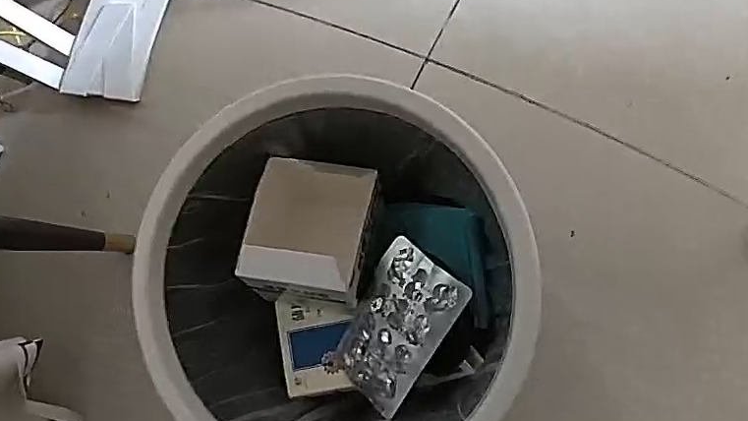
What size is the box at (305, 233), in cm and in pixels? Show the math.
True span ≈ 8.8 cm
Endpoints: (293, 295), (320, 164)
Span in the image = √((320 - 293)² + (295 - 164)²) = 134 px
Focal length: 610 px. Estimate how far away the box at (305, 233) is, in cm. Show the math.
Depth = focal length × true span / span in the image = 610 × 8.8 / 134 = 40.1 cm
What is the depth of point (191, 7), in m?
0.631
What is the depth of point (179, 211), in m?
0.359
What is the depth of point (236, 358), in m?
0.410
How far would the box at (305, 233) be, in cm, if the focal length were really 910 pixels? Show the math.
Depth = focal length × true span / span in the image = 910 × 8.8 / 134 = 59.8 cm
